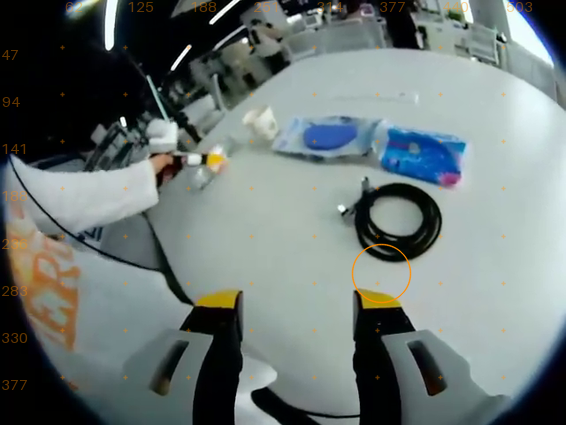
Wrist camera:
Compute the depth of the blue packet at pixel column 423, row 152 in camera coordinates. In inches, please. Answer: 9 inches
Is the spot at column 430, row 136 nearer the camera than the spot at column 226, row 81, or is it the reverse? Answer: the spot at column 430, row 136
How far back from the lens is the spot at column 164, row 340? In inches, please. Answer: 2 inches
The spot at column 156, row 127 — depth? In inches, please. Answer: 11 inches
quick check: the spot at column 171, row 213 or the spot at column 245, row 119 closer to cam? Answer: the spot at column 245, row 119
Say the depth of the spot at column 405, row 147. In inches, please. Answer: 9 inches
